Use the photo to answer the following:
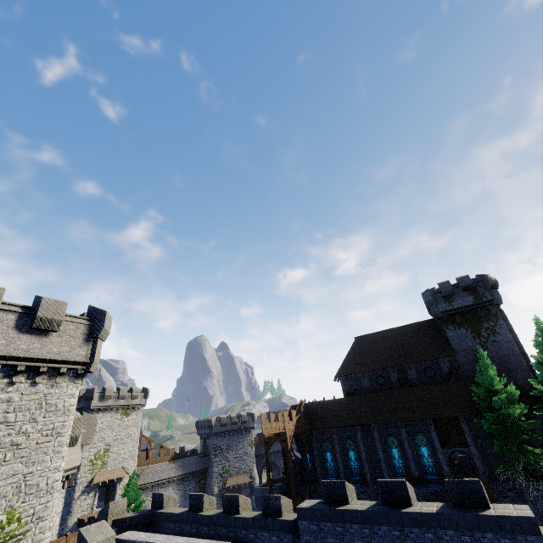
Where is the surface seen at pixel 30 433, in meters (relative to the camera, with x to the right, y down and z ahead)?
(-12.60, 8.47, 14.23)

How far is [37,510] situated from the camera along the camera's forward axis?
1349cm

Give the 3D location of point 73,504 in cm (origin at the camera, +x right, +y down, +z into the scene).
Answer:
(-2841, 3340, 3894)

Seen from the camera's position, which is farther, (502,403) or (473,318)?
(473,318)

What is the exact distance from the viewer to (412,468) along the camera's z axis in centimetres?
2862

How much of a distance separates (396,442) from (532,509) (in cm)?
1110

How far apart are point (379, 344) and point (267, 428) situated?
19.4 meters

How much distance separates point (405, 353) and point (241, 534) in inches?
1123

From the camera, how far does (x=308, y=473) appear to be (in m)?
31.3

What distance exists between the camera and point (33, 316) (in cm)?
1561

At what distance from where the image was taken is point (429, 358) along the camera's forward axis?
1326 inches

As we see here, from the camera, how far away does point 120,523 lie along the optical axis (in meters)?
18.7

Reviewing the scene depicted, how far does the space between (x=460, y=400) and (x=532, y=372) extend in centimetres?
866

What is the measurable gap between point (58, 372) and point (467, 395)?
36.7m

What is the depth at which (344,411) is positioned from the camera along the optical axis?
34938 millimetres

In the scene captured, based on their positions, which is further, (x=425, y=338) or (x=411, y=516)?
(x=425, y=338)

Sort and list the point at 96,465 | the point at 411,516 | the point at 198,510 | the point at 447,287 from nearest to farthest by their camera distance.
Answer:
the point at 411,516
the point at 198,510
the point at 447,287
the point at 96,465

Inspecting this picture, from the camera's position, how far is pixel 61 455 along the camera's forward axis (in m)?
15.0

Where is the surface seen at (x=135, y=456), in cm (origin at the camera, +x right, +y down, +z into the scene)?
(-2408, 3262, 4800)

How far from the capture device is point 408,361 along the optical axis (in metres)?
34.9

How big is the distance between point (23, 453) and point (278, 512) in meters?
13.7

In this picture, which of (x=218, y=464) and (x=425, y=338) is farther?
(x=218, y=464)

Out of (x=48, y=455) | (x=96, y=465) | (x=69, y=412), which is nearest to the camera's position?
(x=48, y=455)
